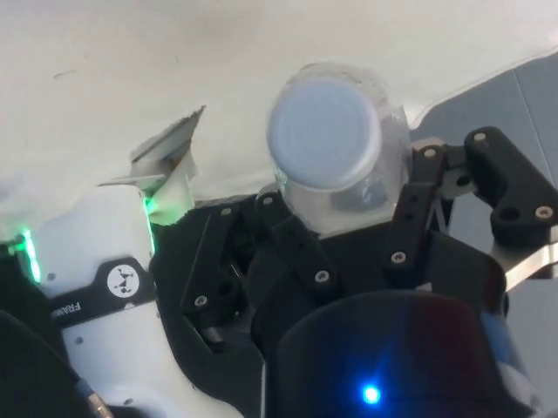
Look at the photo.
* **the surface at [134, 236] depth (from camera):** 62.6 cm
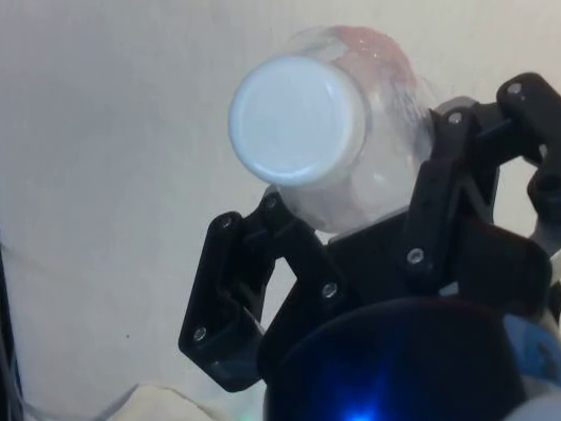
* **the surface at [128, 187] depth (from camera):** 58.9 cm
